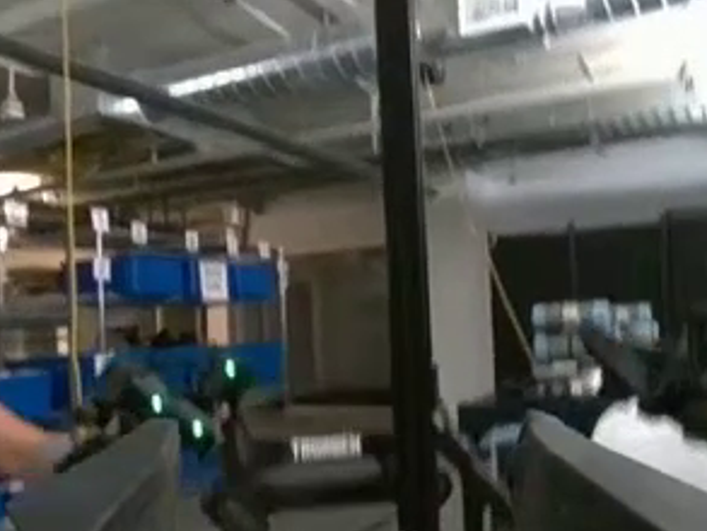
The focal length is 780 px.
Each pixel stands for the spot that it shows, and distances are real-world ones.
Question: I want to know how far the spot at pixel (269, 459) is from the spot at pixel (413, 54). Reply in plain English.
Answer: They're about 51 cm apart.

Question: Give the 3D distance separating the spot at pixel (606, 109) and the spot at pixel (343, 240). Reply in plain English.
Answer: About 183 cm, straight-line.

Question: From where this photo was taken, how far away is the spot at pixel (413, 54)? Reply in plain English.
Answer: The camera is 88 cm from the spot at pixel (413, 54).

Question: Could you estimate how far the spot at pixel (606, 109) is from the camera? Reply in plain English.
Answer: It's about 504 cm away.

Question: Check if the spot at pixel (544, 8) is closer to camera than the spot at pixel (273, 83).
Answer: yes

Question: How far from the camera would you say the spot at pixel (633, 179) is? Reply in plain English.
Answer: Estimated at 499 cm.

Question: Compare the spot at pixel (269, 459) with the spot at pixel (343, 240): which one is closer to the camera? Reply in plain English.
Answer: That's the spot at pixel (269, 459).

